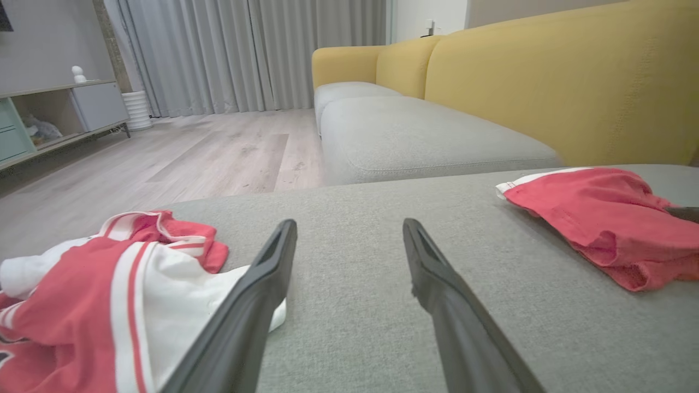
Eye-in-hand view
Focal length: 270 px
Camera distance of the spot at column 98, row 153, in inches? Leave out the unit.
79.2
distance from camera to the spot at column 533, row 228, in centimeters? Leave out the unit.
28.1
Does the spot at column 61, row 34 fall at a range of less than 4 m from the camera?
Yes.
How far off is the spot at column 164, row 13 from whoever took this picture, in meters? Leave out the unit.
2.869
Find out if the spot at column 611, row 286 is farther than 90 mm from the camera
Yes.
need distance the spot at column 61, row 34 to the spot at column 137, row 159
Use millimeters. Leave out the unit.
1493
